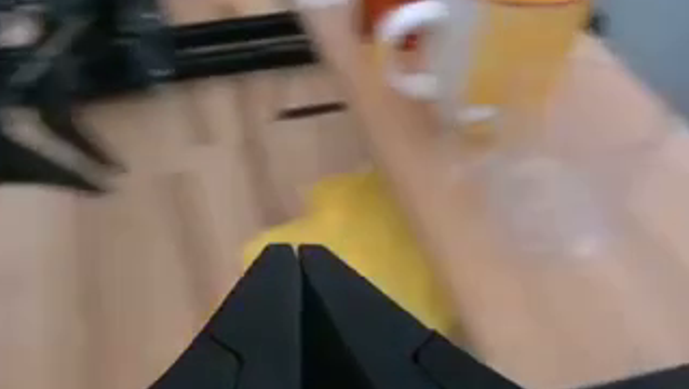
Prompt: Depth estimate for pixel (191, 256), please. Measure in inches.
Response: About 21.1 inches.

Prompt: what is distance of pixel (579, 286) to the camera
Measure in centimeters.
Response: About 37.4 centimeters.

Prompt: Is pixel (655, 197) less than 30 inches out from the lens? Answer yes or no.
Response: Yes.

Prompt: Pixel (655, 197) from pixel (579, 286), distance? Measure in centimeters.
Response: About 8.8 centimeters.

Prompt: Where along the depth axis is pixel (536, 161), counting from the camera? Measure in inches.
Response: About 17.2 inches.

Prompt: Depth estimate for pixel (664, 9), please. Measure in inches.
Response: About 91.6 inches.

